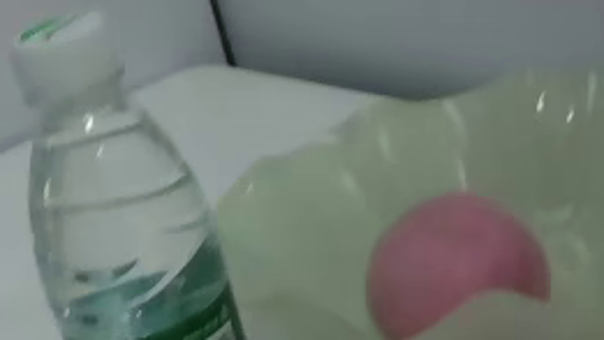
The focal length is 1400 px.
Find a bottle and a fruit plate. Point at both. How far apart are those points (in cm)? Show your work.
Bottle: at (130, 262), depth ≈ 43.4 cm
Fruit plate: at (577, 151), depth ≈ 60.3 cm
Offset across the image ≈ 19.3 cm
Depth offset = 60.3 − 43.4 = 16.9 cm
Total distance = √(offset across the image² + depth offset²) = √(19.3² + 16.9²) = 25.7 cm
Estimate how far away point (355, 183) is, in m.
0.620
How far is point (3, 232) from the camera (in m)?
0.795
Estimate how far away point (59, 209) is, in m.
0.435
